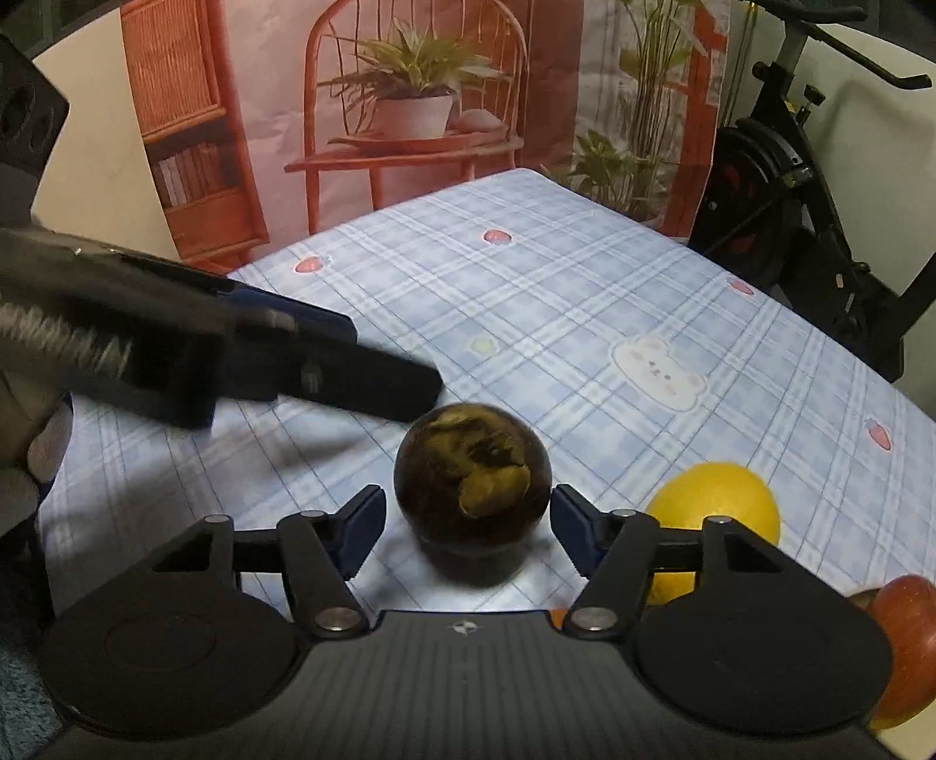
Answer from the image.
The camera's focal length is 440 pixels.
**Is the lemon seen at (717,503) lost if only the right half of the frame is kept?**
no

**Which side of the mangosteen seen at (472,497) would I tap, left or right as seen in the image, to move it farther from the lemon seen at (717,503)?**
right

